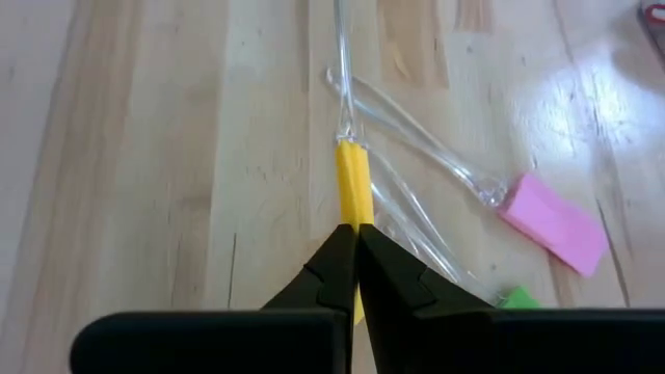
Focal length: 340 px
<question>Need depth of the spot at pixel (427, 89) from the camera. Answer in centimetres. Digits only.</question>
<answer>20.5</answer>
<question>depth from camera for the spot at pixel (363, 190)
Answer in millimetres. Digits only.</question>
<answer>121</answer>
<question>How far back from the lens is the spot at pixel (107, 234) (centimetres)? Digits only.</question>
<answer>14.6</answer>
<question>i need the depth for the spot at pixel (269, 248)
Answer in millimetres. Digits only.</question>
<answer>158</answer>
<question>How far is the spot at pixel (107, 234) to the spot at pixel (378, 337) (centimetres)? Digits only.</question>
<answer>12.7</answer>
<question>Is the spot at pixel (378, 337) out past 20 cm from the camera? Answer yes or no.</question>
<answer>No.</answer>
